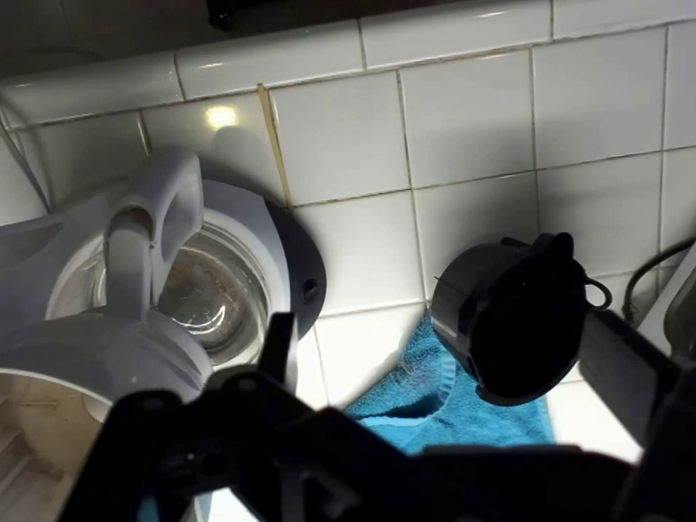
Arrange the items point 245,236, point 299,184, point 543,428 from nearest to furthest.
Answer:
1. point 245,236
2. point 299,184
3. point 543,428

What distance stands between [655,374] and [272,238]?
356mm

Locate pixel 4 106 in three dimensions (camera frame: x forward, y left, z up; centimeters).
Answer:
(45.8, 29.7, 13.3)

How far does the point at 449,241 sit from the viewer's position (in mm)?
497

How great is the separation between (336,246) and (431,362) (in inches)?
5.70

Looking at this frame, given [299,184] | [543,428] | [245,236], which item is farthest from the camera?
[543,428]

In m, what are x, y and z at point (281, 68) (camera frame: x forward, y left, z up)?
(0.448, 0.056, 0.162)

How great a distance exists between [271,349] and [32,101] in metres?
0.44

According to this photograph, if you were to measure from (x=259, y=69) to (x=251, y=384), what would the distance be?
0.39 m

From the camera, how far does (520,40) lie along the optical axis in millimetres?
441

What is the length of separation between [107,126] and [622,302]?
0.50m

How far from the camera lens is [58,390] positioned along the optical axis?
302 millimetres

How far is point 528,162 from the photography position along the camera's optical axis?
47.4 cm

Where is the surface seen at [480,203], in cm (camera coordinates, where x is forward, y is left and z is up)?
(48.5, -12.0, 5.2)

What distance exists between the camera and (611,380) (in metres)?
0.14

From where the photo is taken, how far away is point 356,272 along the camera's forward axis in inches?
19.99

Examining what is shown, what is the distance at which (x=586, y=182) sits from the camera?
47.9 cm

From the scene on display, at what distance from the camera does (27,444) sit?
0.31 meters

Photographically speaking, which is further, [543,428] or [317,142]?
[543,428]

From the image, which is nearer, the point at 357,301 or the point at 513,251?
the point at 513,251

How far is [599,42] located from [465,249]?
0.669 feet

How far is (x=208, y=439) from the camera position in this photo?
0.11 m

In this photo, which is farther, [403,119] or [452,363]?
[452,363]
